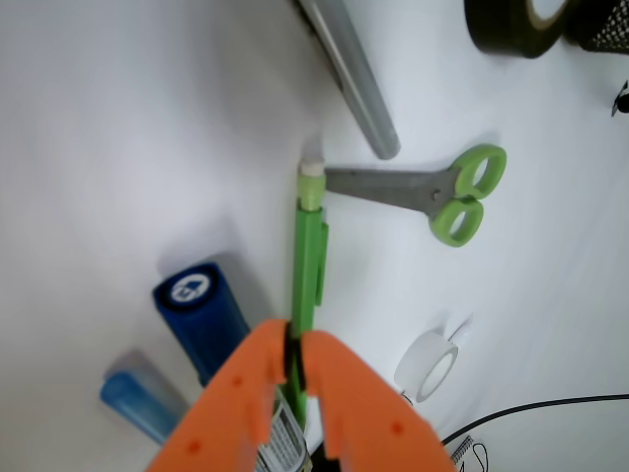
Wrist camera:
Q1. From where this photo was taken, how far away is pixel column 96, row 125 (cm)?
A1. Approximately 6.4 cm

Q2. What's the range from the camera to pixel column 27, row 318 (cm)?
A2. Approximately 6.9 cm

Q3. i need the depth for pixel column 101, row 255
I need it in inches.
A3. Approximately 2.9 in

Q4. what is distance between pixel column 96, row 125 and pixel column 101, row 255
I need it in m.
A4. Approximately 0.027 m

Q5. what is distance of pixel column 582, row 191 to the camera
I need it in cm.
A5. Approximately 34.6 cm

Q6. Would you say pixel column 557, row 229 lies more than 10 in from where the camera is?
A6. Yes

